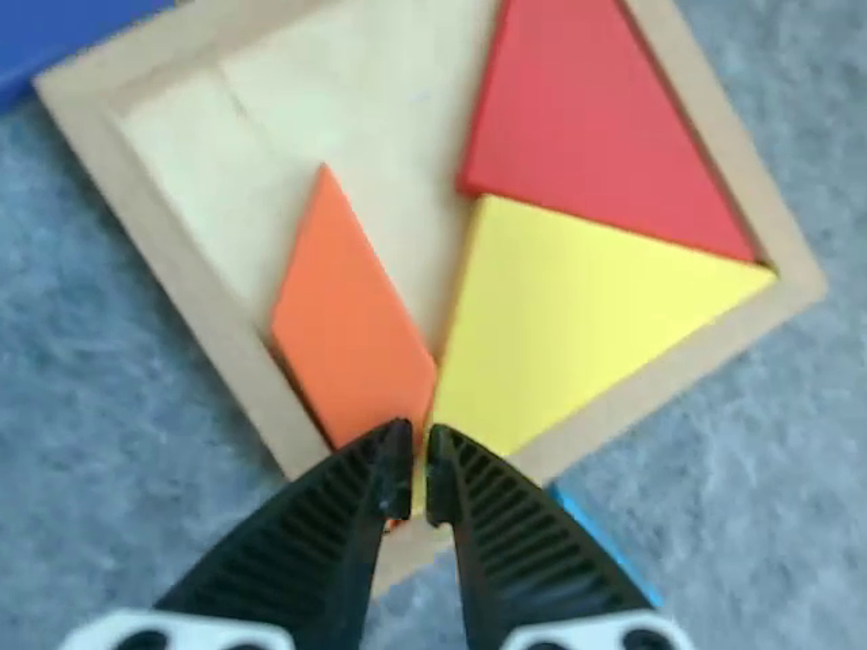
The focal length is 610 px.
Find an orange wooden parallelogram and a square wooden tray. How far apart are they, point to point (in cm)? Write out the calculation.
Orange wooden parallelogram: pixel (348, 332), depth ≈ 11.6 cm
Square wooden tray: pixel (270, 107), depth ≈ 11.8 cm
Offset in the image plane ≈ 4.6 cm
Depth offset = 11.8 - 11.6 = 0.2 cm
Distance = √(offset in the image plane² + depth offset²) = √(4.6² + 0.2²) = 4.6 cm
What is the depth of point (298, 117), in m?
0.119
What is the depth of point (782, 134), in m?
0.136
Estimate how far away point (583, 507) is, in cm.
13.6
